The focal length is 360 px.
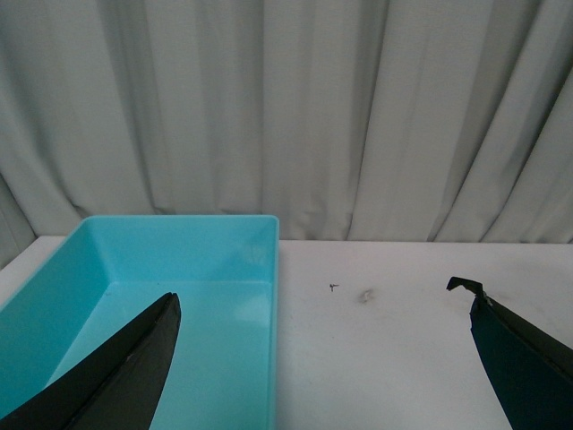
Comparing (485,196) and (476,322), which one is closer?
(476,322)

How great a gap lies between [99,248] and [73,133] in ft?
0.519

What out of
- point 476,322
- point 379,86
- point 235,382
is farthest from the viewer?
point 379,86

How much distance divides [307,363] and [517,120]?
0.400 metres

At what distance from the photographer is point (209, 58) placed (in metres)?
0.416

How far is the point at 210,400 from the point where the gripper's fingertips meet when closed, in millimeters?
298

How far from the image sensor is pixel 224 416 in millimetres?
331

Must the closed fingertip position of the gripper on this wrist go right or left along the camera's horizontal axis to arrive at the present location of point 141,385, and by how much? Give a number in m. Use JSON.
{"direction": "left", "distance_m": 0.041}

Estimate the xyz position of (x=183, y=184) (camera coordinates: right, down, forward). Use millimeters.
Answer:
(-147, -52, 510)

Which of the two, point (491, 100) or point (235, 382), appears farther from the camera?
point (491, 100)

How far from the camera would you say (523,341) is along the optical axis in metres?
0.079

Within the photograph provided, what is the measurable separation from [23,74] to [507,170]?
649 mm

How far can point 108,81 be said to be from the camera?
1.387 ft

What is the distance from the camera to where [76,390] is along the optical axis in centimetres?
6.4

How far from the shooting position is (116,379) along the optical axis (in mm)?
69

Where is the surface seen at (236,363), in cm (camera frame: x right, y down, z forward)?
(-5.3, 15.3, 38.0)

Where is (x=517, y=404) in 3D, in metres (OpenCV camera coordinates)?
(0.054, 0.043, 0.082)

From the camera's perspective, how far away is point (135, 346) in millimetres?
76

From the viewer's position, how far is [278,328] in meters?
0.428

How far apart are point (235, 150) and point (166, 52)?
14.5 centimetres

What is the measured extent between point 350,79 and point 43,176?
0.443 metres

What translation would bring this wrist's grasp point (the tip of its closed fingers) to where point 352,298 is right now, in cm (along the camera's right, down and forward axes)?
(7.9, 8.3, 37.4)

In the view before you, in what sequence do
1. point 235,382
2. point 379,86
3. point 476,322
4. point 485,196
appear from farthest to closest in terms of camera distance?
point 485,196 > point 379,86 > point 235,382 > point 476,322

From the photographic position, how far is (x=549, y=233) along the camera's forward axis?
0.579m

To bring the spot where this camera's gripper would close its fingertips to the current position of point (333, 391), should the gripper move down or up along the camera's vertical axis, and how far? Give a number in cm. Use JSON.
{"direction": "down", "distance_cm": 15.2}

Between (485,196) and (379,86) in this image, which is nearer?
(379,86)

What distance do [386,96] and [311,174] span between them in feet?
0.463
